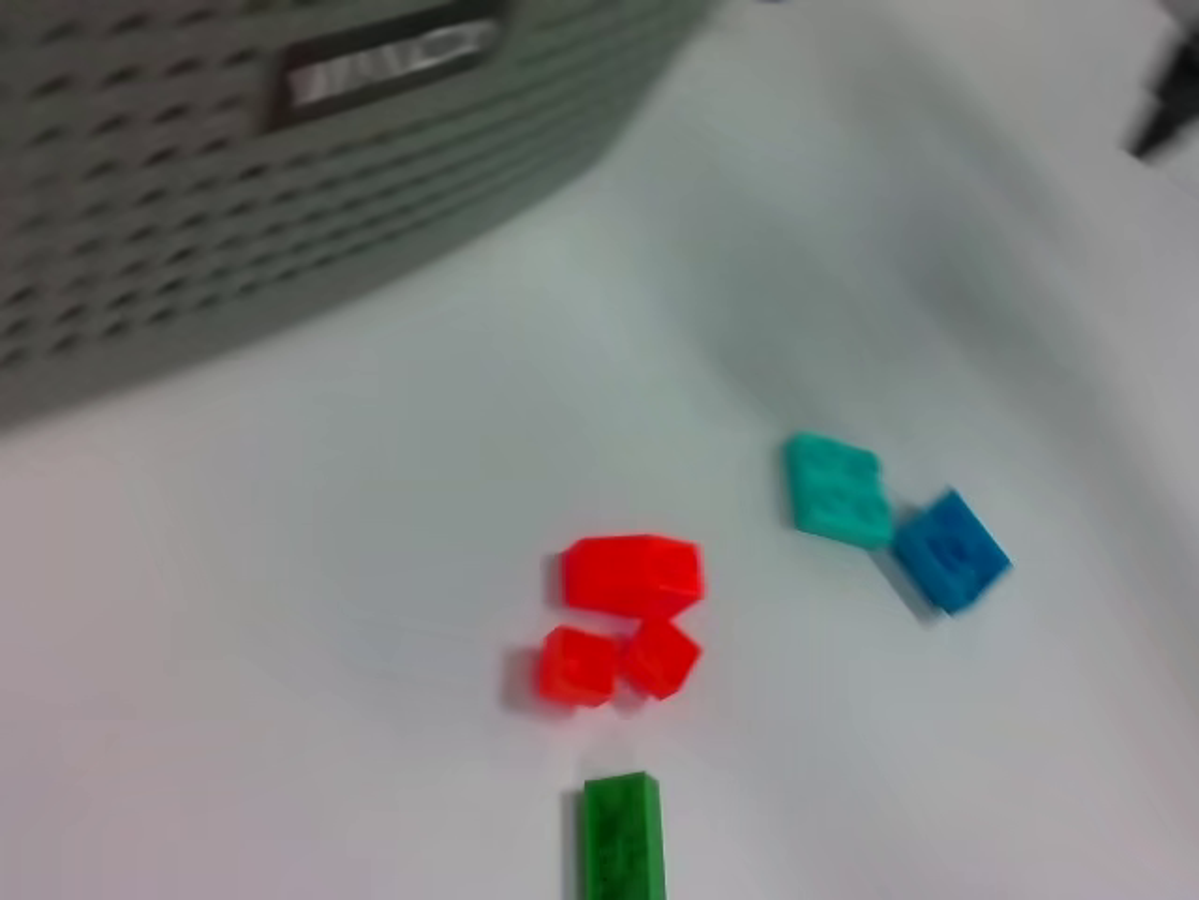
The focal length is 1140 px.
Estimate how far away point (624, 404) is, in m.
0.338
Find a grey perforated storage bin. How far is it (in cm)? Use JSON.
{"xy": [227, 167], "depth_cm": 19.8}
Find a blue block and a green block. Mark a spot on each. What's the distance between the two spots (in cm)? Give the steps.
Blue block: at (947, 552), depth ≈ 36.3 cm
Green block: at (622, 807), depth ≈ 26.2 cm
Offset in the image plane ≈ 11.7 cm
Depth offset = 36.3 - 26.2 = 10.1 cm
Straight-line distance = √(offset in the image plane² + depth offset²) = √(11.7² + 10.1²) = 15.5 cm
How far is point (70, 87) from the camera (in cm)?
15.8
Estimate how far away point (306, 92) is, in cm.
19.4
